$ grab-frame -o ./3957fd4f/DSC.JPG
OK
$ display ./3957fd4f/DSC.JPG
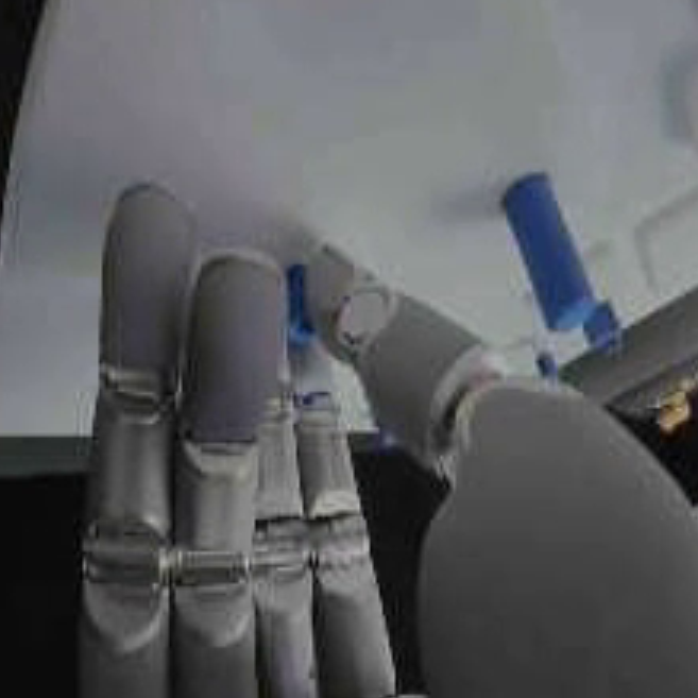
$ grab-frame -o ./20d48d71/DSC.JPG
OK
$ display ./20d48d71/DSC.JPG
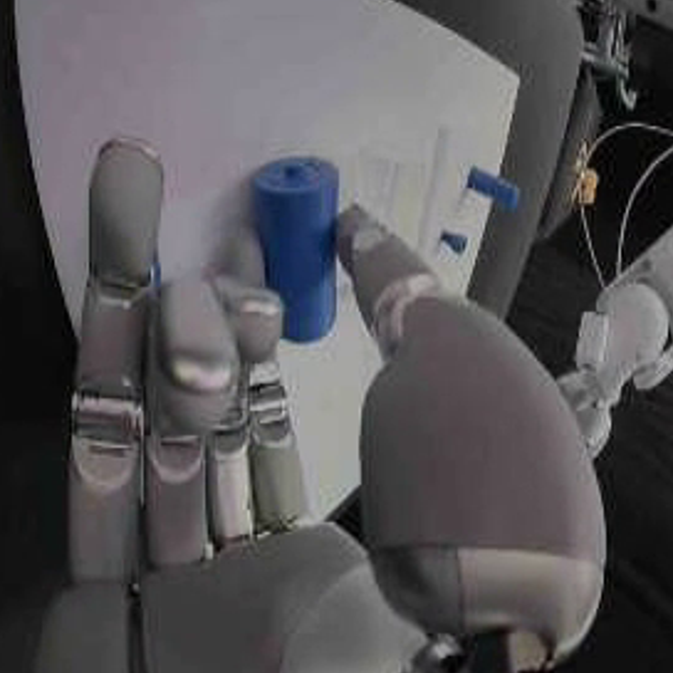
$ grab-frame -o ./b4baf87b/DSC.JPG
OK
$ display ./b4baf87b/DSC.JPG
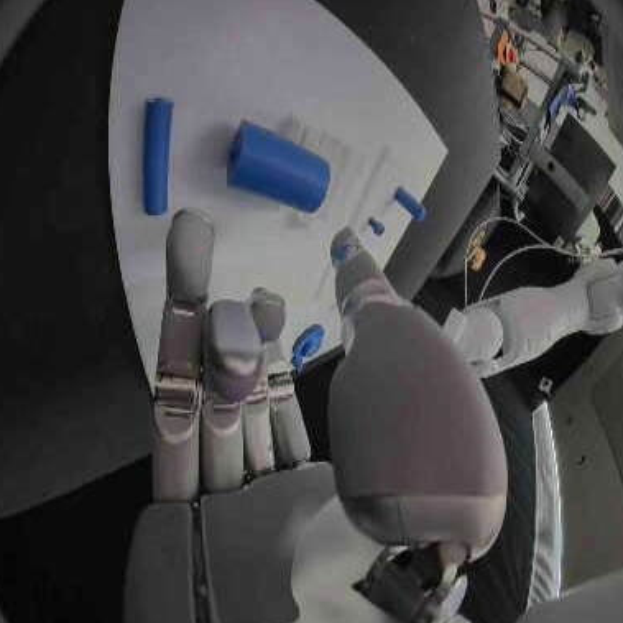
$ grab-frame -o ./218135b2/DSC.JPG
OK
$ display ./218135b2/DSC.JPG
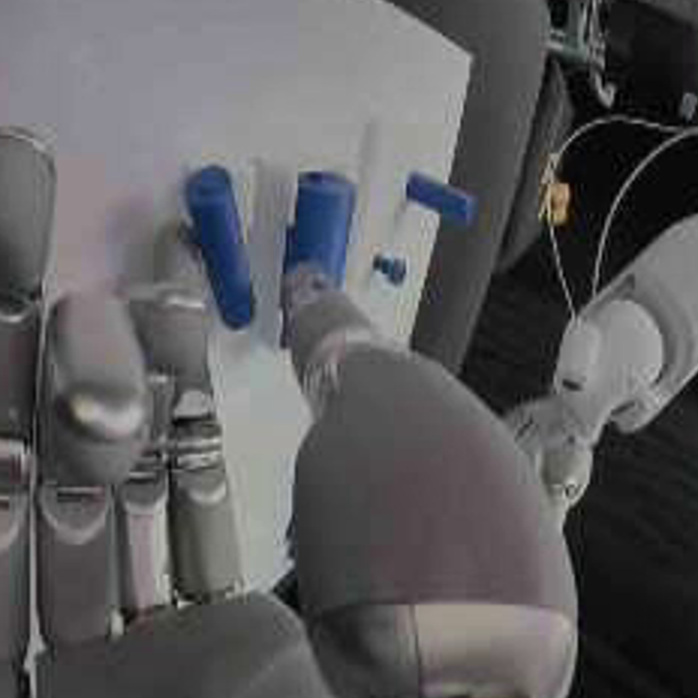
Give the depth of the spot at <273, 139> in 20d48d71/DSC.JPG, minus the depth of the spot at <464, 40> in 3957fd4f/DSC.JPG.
3.4cm.

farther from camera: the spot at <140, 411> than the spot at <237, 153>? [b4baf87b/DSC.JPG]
Yes.

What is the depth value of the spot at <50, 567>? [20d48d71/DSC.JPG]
12.0cm.

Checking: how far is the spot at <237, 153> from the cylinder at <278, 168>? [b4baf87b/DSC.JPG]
2.3cm.

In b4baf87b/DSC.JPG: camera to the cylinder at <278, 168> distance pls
11.1cm.

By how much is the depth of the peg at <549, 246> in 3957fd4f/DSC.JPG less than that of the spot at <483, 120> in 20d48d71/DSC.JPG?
13.5cm.

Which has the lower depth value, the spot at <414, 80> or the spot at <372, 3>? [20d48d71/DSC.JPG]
The spot at <372, 3>.

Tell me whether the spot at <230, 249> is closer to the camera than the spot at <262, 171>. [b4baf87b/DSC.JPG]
No.

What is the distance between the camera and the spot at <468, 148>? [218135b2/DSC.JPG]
38.4cm.

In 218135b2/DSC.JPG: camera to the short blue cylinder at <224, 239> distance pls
12.9cm.

